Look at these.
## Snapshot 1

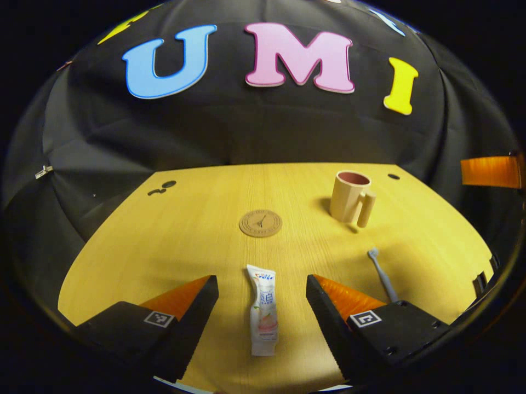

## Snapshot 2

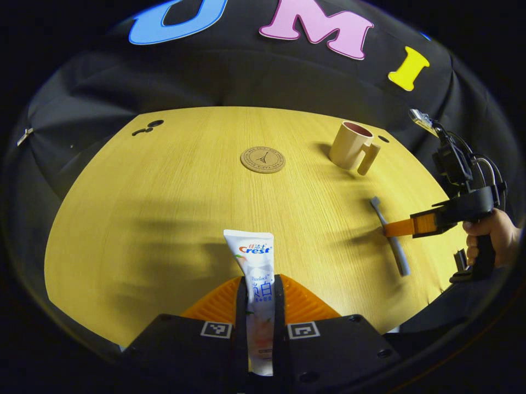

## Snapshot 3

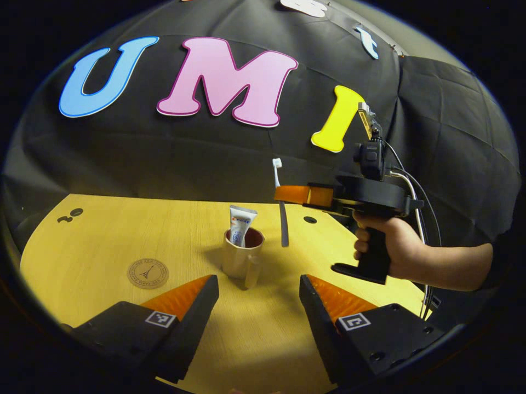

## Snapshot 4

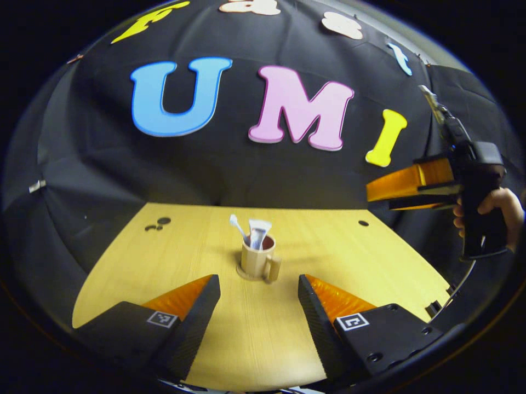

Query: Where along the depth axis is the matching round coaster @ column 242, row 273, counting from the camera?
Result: 0.40 m
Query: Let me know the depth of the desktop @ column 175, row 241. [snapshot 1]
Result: 0.31 m
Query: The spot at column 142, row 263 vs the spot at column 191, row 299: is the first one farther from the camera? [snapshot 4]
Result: yes
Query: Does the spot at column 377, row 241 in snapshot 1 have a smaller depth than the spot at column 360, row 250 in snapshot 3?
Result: no
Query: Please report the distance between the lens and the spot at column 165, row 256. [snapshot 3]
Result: 0.32 m
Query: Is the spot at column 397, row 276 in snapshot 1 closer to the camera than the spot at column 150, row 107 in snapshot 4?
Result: yes
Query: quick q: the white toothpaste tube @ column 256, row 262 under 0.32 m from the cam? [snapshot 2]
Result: yes
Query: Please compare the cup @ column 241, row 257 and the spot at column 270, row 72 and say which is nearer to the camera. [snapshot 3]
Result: the cup @ column 241, row 257
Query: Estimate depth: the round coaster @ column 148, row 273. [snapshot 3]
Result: 0.26 m
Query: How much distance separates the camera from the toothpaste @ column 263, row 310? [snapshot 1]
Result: 0.18 m
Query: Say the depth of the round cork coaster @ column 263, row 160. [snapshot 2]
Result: 0.34 m
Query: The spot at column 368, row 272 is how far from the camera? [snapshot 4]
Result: 0.42 m
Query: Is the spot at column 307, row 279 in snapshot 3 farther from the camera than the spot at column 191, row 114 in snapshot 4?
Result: no
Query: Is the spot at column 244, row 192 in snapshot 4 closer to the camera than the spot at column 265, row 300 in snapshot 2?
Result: no
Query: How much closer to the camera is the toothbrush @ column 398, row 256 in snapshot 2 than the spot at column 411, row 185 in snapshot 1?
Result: 0.27 m
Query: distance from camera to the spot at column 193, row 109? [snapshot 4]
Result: 0.44 m
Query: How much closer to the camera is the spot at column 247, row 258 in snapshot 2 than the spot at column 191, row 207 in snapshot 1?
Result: 0.28 m
